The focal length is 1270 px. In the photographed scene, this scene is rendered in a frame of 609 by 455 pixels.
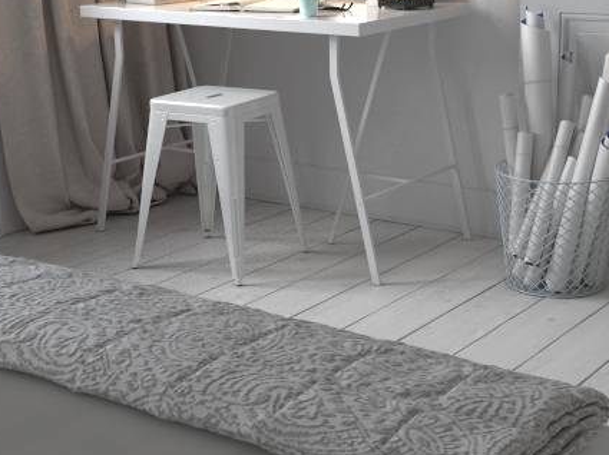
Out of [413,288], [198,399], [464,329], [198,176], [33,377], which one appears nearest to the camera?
[198,399]

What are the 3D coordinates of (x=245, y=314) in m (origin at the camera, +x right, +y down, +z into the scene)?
(-0.08, 0.12, 1.79)

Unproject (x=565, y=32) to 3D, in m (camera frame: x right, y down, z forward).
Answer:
(0.78, -0.58, 3.78)

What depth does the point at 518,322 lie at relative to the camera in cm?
343

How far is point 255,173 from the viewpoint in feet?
15.7

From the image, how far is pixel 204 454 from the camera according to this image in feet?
4.75

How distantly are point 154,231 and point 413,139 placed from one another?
3.11 ft

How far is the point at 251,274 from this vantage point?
12.8 ft

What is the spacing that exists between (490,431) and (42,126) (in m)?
3.19

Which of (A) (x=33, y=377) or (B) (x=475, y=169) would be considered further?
(B) (x=475, y=169)

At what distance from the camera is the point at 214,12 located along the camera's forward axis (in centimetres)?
391

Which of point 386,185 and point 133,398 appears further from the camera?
point 386,185

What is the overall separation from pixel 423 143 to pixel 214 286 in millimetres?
971

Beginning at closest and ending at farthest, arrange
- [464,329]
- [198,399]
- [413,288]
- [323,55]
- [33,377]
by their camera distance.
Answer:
[198,399] → [33,377] → [464,329] → [413,288] → [323,55]

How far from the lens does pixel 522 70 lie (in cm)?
386

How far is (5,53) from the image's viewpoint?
166 inches

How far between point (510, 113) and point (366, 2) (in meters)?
0.69

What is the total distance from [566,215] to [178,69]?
176 cm

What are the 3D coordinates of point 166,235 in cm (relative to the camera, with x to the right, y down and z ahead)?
(-47, 3, 435)

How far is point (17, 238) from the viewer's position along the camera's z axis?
4.36 metres

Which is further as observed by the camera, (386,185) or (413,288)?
(386,185)

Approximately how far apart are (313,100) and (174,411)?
3.12m

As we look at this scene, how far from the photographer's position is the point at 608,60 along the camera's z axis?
365 centimetres
